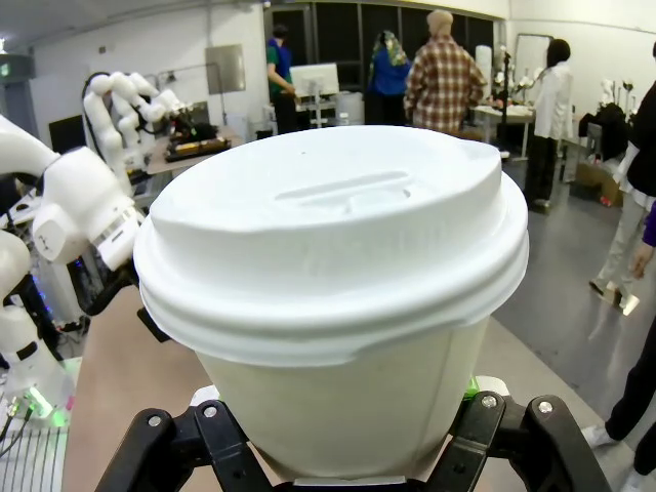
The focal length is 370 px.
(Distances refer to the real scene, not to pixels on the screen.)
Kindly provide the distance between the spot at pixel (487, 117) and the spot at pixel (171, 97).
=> about 304 cm
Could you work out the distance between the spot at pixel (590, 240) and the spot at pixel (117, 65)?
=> about 693 cm
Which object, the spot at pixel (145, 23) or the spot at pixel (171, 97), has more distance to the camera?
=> the spot at pixel (145, 23)
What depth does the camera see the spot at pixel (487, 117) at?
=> about 348 cm
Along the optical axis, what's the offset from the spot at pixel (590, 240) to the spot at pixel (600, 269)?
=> about -39 cm
